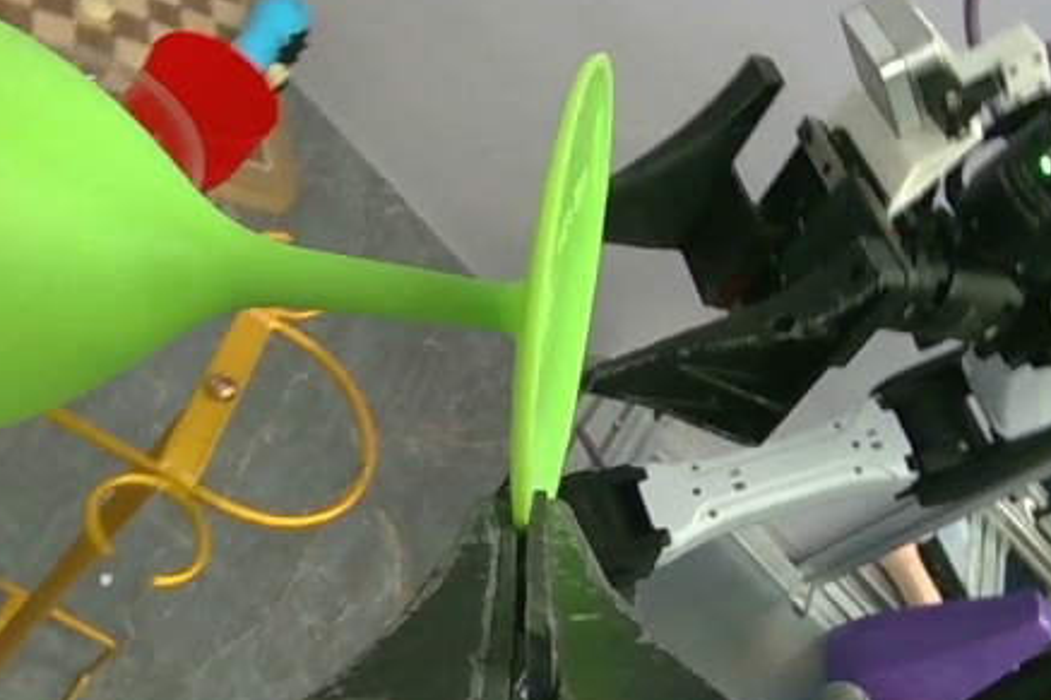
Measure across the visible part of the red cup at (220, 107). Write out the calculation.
Real span ≈ 8.7 cm
Edges: (186, 31), (245, 160)
Apparent span = √((245 - 186)² + (160 - 31)²) = 142 px
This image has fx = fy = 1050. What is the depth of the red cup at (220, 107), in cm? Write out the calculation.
Depth = focal length · real span / apparent span = 1050 · 8.7 / 142 = 64.3 cm
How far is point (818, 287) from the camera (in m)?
0.388
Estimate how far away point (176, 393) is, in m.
0.701
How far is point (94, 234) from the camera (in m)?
0.148
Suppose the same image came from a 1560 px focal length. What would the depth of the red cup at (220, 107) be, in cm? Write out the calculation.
Depth = focal length · real span / apparent span = 1560 · 8.7 / 142 = 95.6 cm
